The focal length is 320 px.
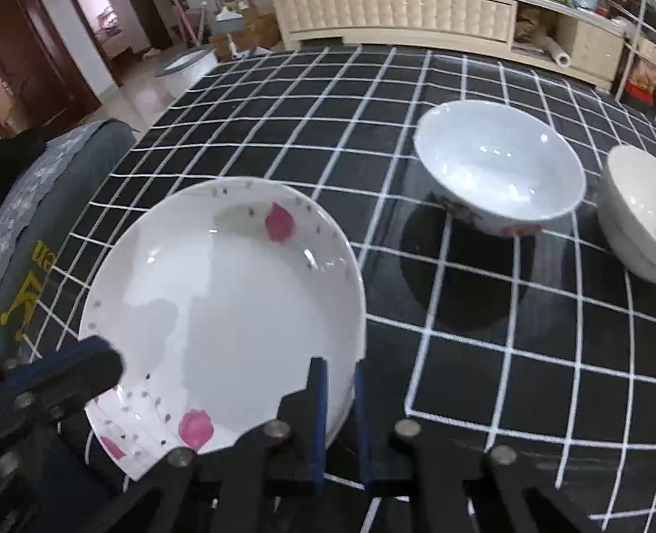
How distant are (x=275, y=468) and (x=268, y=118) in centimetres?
31.8

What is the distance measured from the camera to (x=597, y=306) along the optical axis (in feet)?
0.489

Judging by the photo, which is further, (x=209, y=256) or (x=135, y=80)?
(x=135, y=80)

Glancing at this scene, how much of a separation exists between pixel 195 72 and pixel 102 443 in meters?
1.576

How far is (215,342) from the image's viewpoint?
0.171 metres

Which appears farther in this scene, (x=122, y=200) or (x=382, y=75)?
(x=382, y=75)

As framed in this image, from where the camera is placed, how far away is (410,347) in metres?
0.163

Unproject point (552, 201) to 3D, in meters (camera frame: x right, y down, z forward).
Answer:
(0.137, -0.042, 0.155)

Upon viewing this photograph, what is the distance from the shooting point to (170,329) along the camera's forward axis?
6.94 inches

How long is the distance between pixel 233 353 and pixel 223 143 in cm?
22.4

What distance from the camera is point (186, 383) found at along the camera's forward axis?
0.161 metres

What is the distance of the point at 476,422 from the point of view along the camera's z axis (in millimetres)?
135

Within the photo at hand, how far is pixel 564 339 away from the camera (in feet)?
0.476

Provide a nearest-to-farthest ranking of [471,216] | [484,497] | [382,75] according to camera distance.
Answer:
[484,497] < [471,216] < [382,75]

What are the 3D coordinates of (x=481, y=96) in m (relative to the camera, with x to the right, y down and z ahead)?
(0.162, -0.187, 0.276)

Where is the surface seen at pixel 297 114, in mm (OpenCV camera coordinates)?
(-32, -157, 297)

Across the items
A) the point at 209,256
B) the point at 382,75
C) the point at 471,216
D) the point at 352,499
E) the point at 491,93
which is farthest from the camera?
the point at 382,75

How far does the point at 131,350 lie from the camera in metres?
0.163

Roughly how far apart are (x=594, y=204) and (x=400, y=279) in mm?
187

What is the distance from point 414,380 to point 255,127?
0.279 meters

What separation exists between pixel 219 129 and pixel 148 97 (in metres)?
1.907

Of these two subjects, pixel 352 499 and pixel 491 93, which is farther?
pixel 491 93

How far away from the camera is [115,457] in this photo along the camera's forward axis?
0.110 m
